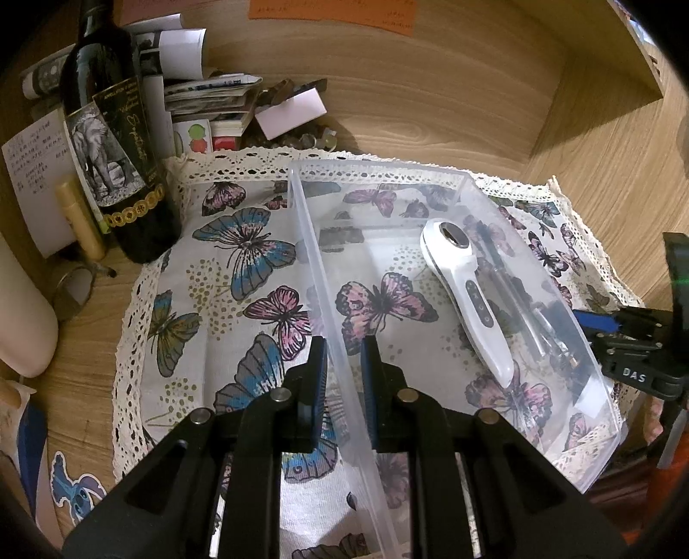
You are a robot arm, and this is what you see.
- viewer distance to the butterfly cloth at pixel (241, 258) (centimeters): 20.2
- point (426, 182)-point (307, 147) closer to camera: point (426, 182)
- camera depth of point (173, 85) (centimeters): 16.0
- depth separation point (122, 262) to point (352, 101) (centimeters): 10.6
